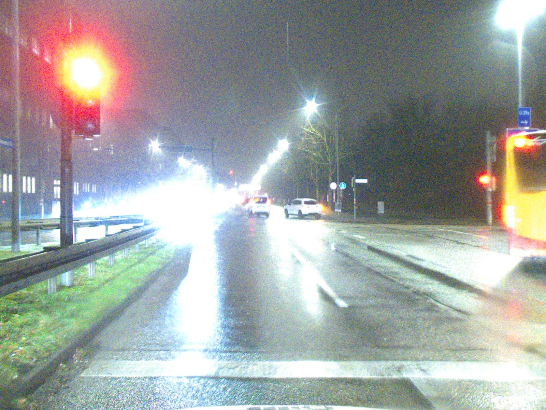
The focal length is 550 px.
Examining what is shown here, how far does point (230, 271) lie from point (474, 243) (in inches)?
413

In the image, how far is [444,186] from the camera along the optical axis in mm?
54945

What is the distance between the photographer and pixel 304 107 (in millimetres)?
58798

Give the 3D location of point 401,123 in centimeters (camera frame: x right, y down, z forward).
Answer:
(1616, -972, 6960)

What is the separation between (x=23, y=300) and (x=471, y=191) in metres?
50.6

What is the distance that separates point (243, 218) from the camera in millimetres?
42250

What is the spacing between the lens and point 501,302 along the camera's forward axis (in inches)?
339

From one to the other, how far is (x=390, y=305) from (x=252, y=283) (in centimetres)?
289

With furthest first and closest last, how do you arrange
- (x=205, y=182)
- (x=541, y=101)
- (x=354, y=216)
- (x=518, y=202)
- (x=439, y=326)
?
1. (x=354, y=216)
2. (x=205, y=182)
3. (x=541, y=101)
4. (x=518, y=202)
5. (x=439, y=326)

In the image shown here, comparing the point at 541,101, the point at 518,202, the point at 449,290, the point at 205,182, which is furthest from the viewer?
the point at 205,182

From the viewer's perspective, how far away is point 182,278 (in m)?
10.9

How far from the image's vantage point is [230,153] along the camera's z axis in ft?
138

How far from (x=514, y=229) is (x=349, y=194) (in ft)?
133

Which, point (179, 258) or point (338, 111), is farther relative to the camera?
point (338, 111)

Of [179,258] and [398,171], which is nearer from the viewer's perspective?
[179,258]

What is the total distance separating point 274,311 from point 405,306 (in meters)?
1.99

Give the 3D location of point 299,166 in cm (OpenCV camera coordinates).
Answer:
(364, -510, 7751)

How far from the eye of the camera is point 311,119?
58976 mm

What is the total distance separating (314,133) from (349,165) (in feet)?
24.4

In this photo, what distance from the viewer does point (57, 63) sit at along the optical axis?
8.41 m

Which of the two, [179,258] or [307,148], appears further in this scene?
[307,148]

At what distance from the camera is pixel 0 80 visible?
53.1 metres

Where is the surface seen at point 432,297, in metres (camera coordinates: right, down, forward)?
(2.62, 1.45, 9.13)
